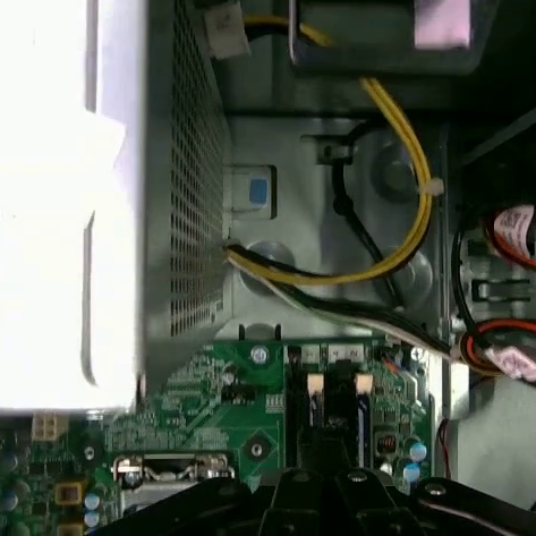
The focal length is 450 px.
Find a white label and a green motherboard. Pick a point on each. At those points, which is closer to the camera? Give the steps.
White label: at (512, 223), depth ≈ 15.4 cm
Green motherboard: at (66, 476), depth ≈ 19.8 cm
Depths: 15.4 < 19.8
Answer: white label
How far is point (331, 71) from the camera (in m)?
0.071
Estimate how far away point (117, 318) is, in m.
0.064
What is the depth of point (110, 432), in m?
0.201
